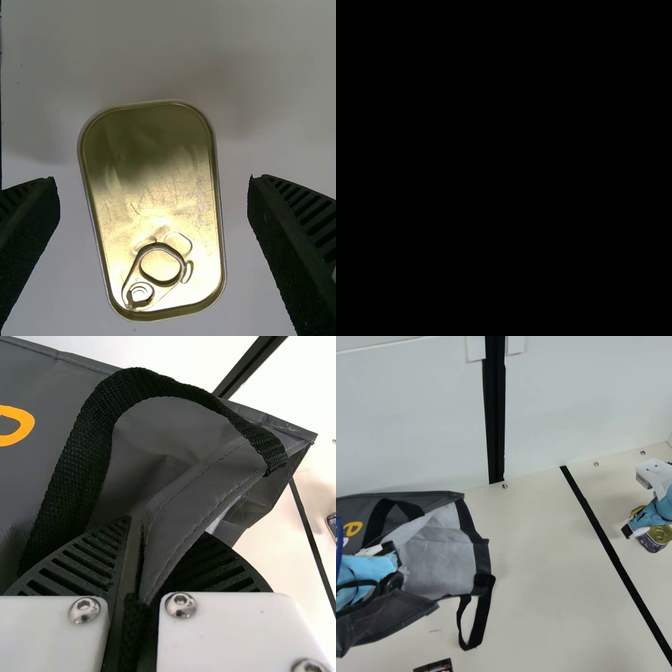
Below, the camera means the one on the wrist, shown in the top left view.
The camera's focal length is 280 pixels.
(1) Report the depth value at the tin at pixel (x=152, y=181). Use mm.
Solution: It's 115 millimeters away.
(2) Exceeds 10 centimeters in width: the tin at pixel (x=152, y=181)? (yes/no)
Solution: no
